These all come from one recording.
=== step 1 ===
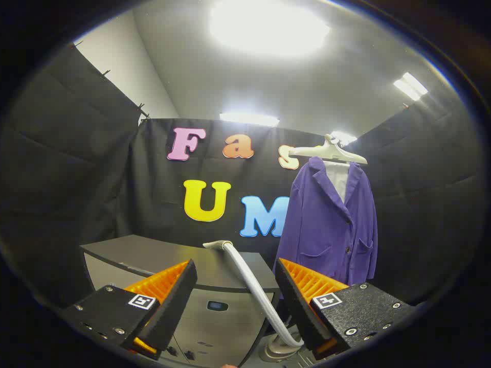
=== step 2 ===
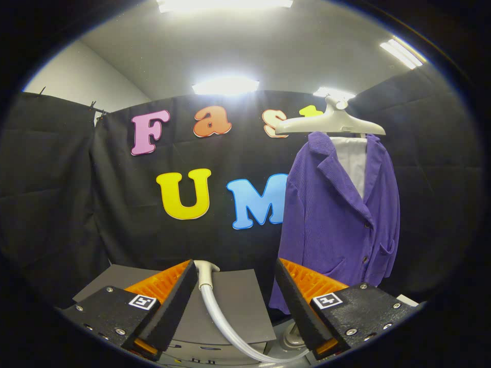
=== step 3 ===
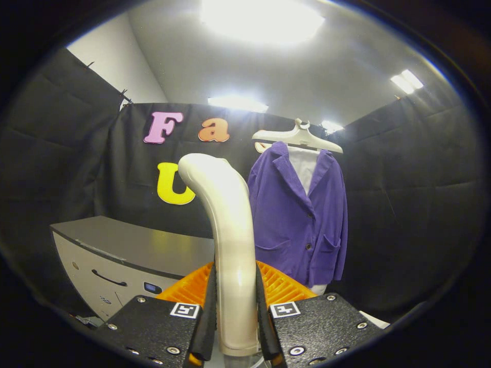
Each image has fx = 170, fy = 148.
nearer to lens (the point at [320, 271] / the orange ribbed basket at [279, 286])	orange ribbed basket at [279, 286]
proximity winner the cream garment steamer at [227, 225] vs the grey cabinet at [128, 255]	cream garment steamer
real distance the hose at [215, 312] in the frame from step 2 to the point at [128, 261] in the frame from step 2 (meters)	0.88
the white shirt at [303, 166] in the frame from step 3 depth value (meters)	0.59
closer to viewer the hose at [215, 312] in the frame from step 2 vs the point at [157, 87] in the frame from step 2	hose at [215, 312] in the frame from step 2
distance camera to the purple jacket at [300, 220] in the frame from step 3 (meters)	0.53
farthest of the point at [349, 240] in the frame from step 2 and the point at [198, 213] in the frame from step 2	point at [198, 213] in the frame from step 2
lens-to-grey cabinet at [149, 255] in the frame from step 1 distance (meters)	0.37
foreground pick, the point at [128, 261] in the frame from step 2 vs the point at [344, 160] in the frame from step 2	point at [344, 160] in the frame from step 2
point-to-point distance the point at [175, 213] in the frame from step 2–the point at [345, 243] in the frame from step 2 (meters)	0.83
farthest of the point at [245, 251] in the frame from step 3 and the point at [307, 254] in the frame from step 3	point at [307, 254] in the frame from step 3
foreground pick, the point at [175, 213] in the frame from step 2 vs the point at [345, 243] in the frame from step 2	point at [345, 243] in the frame from step 2
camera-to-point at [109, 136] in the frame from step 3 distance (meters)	0.90
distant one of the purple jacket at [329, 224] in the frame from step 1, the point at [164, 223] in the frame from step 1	point at [164, 223] in the frame from step 1
